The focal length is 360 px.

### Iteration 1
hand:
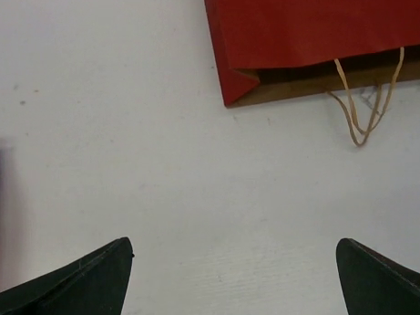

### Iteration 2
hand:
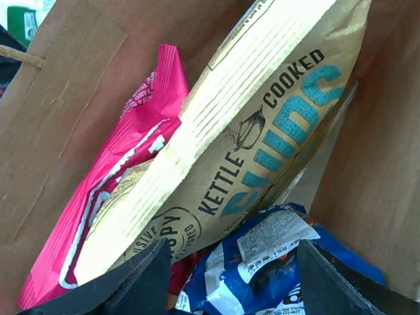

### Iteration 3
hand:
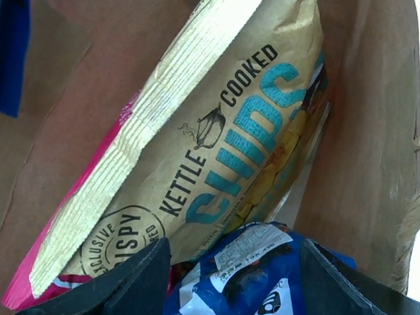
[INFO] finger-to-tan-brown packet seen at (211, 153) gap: 5.7 centimeters

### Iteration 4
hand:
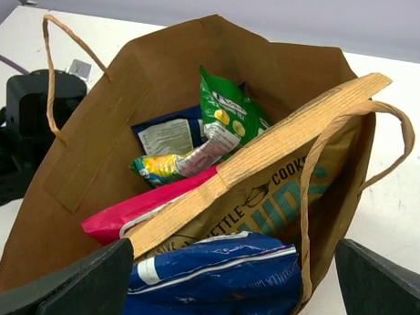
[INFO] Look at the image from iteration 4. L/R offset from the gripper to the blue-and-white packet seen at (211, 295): Left: 1.3 centimeters
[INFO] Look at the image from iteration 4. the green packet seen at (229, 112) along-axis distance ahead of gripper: 18.9 centimeters
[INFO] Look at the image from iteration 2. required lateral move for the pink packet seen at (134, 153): Left
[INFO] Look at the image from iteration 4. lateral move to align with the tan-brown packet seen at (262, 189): Right: 1.9 centimeters
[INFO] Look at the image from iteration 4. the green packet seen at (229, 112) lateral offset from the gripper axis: Left: 0.5 centimeters
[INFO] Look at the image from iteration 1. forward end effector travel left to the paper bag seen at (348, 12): 33.7 centimeters
